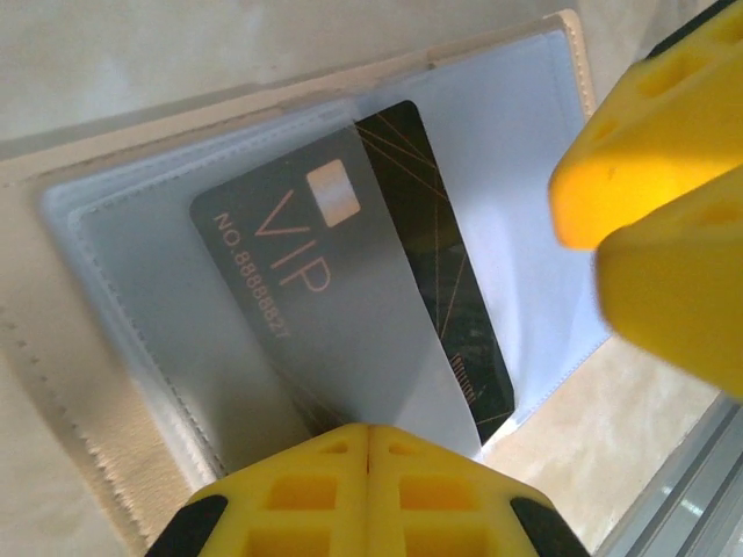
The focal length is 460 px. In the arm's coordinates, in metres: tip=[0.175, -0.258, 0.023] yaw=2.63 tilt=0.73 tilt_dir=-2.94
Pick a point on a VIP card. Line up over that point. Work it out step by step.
VIP card: pixel (314, 290)
Where the gripper would land: (336, 432)
Offset right in the image: about -0.008 m
Offset up in the image: about 0.032 m
Image right, in the arm's axes = (cos(yaw), sin(yaw)) = (cos(2.63), sin(2.63)) = (-0.872, 0.490)
Image up, in the arm's axes = (-sin(yaw), cos(yaw)) = (-0.490, -0.872)
Move = offset right * image right + offset up * image up = -0.008 * (-0.872, 0.490) + 0.032 * (-0.490, -0.872) = (-0.009, -0.032) m
Target = tip + move = (0.175, -0.258) + (-0.009, -0.032) = (0.166, -0.290) m
Distance to move = sqrt((-0.009)^2 + (-0.032)^2) = 0.033 m
Already lined up (within 0.02 m)? 0.033 >= 0.02, so no
